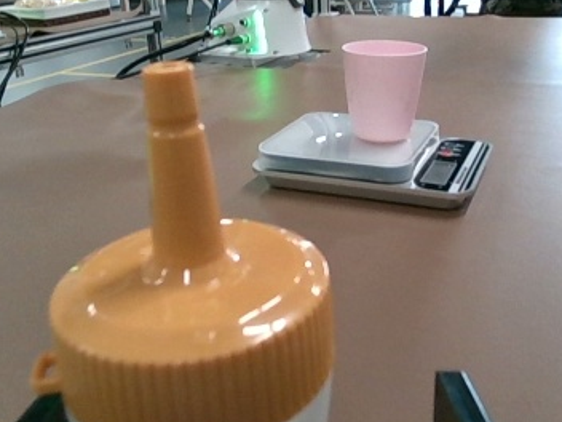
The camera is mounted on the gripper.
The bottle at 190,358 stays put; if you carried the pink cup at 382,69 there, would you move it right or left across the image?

left

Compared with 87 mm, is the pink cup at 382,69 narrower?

Yes.

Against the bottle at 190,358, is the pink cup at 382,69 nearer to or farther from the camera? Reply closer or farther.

farther

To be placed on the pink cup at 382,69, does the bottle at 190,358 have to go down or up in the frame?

up

